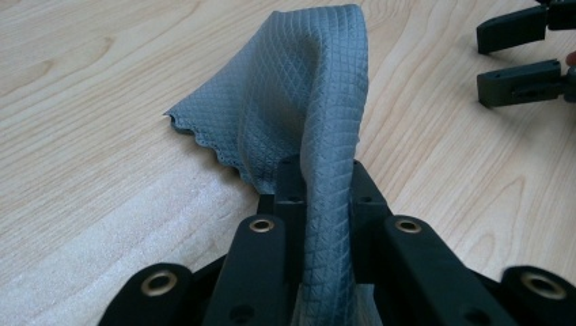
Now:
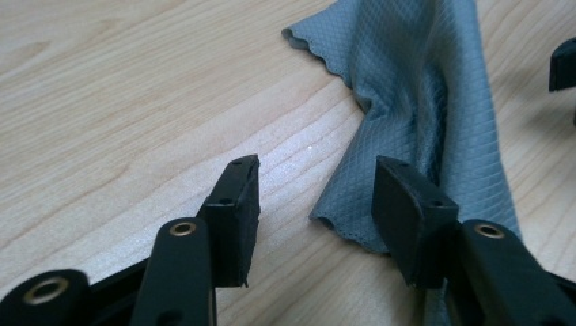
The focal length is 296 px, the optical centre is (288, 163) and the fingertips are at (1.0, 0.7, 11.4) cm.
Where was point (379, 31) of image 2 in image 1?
[268, 108]
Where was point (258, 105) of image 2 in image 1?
[128, 217]
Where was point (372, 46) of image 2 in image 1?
[265, 128]
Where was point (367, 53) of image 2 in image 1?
[259, 137]
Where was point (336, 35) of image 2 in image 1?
[223, 118]
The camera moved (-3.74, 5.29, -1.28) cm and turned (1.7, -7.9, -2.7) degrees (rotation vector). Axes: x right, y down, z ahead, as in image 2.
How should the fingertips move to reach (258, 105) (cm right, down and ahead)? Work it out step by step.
Match in image 1: (128, 217)
Lens distortion: small
Corrected for the turn = (128, 217) rotated by (-1.7, 7.9, 2.7) degrees = (174, 216)
Disparity in y = 216 − 105 = 111 px
Pixels from centre = 216 − 163 = 53 px
Depth = (focal length × move down − pixels from centre × move ahead) / disparity = (296 × 5.29 − 53 × (-1.28)) / 111 = (1565.84 − (-67.84)) / 111 = 1633.68 / 111 = 14.7 cm
Right of the camera = (x − centre x) × depth / focal length = (258 − 288) × 14.7 / 296 = -1.5 cm
Down from the camera = (y − centre y) × depth / focal length = (105 − 163) × 14.7 / 296 = -2.9 cm
From the fingertips = (right, down, depth) − fingertips = (-1.5, -2.9, 14.7) − (1.0, 0.7, 11.4) = (-2.5, -3.6, 3.3) cm
If I closed now, would that point be between the fingertips? no
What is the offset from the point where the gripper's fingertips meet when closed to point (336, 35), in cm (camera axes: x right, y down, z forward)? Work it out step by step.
Match in image 1: (223, 118)
Lens distortion: small
Corrected for the turn = (223, 118) rotated by (-1.7, 7.9, 2.7) degrees = (267, 126)
Disparity in y = 126 − 35 = 91 px
Pixels from centre = 126 − 163 = -37 px
Depth = (focal length × move down − pixels from centre × move ahead) / disparity = (296 × 5.29 − (-37) × (-1.28)) / 91 = (1565.84 − 47.36) / 91 = 1518.48 / 91 = 16.7 cm
Right of the camera = (x − centre x) × depth / focal length = (336 − 288) × 16.7 / 296 = 2.7 cm
Down from the camera = (y − centre y) × depth / focal length = (35 − 163) × 16.7 / 296 = -7.2 cm
From the fingertips = (right, down, depth) − fingertips = (2.7, -7.2, 16.7) − (1.0, 0.7, 11.4) = (1.7, -7.9, 5.3) cm
If I closed now, would that point be between the fingertips? no
